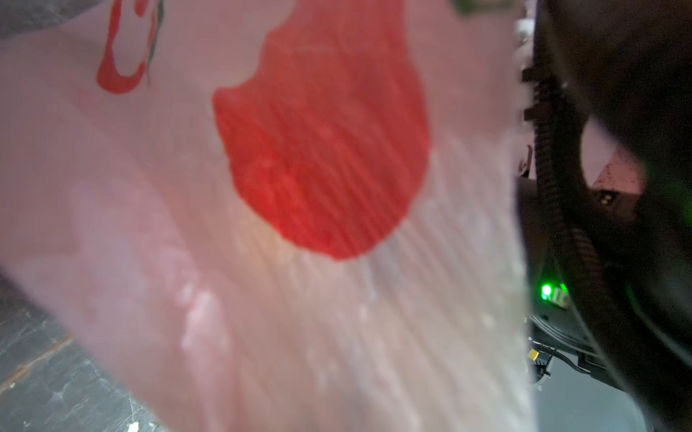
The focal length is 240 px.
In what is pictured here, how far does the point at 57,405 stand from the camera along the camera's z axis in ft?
0.52

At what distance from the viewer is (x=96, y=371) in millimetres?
168

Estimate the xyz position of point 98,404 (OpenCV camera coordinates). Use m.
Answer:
(-0.170, 0.123, 0.168)

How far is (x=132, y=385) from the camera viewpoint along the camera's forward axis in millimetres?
176

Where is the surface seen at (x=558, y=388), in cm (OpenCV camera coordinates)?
(35.6, 27.2, 40.3)

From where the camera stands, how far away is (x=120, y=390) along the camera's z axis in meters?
0.17

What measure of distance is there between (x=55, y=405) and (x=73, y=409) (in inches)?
0.39

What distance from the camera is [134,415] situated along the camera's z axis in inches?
6.92

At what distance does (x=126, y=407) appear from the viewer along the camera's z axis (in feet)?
0.57

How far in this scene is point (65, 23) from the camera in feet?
0.55

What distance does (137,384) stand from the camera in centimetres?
17.7

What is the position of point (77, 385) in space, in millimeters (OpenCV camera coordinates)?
(-180, 108, 164)

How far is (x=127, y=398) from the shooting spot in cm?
17.4
